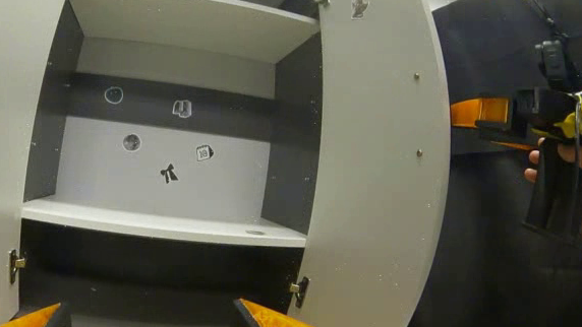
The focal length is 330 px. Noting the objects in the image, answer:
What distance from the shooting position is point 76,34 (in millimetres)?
507

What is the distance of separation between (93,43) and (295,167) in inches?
20.90

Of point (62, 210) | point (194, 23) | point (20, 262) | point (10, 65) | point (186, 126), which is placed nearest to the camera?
point (10, 65)

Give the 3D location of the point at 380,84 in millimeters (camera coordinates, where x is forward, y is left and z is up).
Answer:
(407, -124, 111)

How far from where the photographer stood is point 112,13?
49.1cm

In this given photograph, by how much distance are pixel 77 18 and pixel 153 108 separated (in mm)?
276

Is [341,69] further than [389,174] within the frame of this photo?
Yes

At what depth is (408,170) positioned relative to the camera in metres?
0.35

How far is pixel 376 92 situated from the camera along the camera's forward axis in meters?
0.41

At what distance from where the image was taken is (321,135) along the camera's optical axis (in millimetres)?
542

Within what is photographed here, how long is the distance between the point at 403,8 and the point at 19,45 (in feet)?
1.53

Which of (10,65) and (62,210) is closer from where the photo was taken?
(10,65)

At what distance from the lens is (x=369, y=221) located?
0.39m

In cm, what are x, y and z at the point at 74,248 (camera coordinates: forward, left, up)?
(54.0, 43.0, -20.9)

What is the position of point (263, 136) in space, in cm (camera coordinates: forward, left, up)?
(75.2, 6.4, 7.0)

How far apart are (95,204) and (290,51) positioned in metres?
0.58

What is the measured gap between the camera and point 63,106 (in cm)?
51.0

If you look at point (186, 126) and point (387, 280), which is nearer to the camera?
point (387, 280)

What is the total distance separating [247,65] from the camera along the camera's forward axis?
73.8cm

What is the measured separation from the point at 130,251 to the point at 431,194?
579 mm

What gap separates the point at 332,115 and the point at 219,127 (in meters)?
0.29

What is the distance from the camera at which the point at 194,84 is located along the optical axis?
682 mm

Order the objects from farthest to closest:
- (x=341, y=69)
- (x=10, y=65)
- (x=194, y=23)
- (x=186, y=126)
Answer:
(x=186, y=126)
(x=194, y=23)
(x=341, y=69)
(x=10, y=65)
